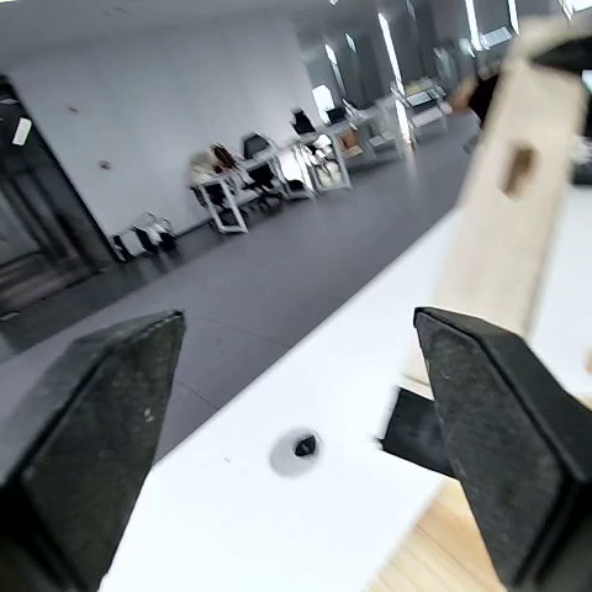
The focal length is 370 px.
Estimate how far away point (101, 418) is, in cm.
6.3
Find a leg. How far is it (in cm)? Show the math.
Pixel: (513, 210)
Endpoints: (473, 157), (569, 185)
Size in pixels = sqrt((569 - 473)^2 + (185 - 157)^2) = 100 px
Actual size: about 4.0 cm
Distance = focal length * actual size / size in pixels = 370 * 4.0 / 100 = 14.8 cm
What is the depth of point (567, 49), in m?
0.168
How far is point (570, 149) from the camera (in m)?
0.151
